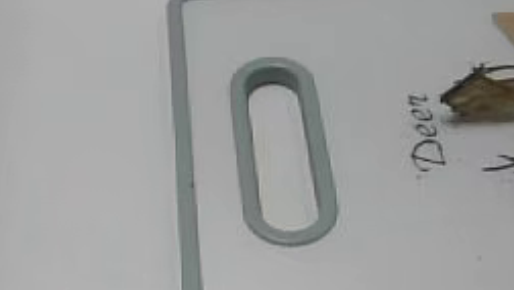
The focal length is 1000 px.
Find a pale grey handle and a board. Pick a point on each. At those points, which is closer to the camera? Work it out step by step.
Pale grey handle: pixel (264, 72), depth ≈ 48.2 cm
Board: pixel (431, 260), depth ≈ 40.4 cm
Comparison: 40.4 < 48.2
Closer: board
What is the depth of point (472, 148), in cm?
44.0
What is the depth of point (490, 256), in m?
0.404
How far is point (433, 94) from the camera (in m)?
0.463
